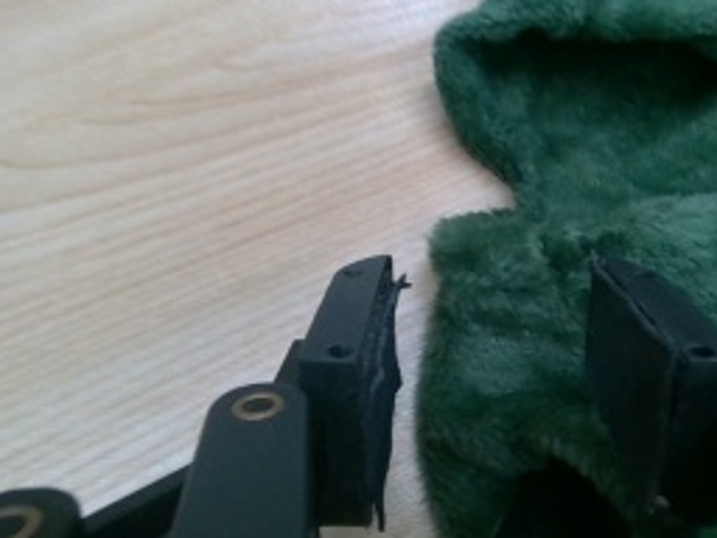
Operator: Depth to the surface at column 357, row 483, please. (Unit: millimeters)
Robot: 74 millimetres
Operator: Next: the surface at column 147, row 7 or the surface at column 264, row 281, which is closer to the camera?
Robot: the surface at column 264, row 281
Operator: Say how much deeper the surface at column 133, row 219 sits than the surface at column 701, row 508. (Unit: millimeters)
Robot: 69 millimetres
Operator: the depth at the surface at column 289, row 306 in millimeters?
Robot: 128 millimetres
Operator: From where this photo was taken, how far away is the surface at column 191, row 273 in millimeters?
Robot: 132 millimetres
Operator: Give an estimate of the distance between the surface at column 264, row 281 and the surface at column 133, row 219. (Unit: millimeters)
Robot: 33 millimetres
